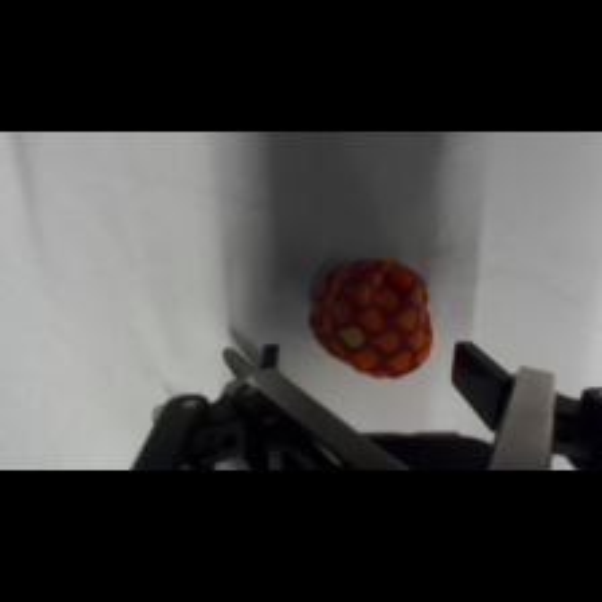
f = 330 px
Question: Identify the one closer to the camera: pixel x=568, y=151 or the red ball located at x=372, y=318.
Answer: red ball located at x=372, y=318

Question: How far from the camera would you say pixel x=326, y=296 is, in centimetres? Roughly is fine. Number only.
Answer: 17

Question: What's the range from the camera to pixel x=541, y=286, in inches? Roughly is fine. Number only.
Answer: 8

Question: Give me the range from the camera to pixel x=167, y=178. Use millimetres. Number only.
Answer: 189

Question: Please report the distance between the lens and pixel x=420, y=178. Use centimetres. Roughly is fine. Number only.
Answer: 19

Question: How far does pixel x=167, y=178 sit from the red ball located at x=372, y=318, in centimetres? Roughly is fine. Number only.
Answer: 14

